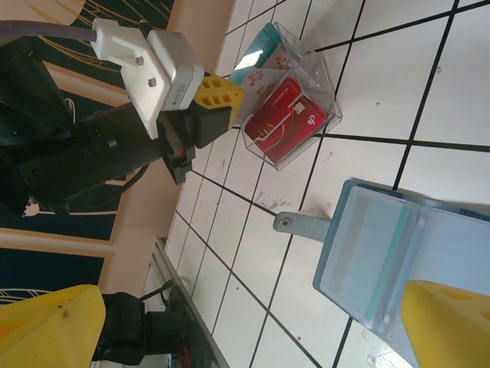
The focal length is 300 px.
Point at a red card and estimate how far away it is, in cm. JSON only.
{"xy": [286, 120], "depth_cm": 32.4}
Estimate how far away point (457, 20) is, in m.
0.218
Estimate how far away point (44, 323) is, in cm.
6.9
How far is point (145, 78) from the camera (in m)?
0.207
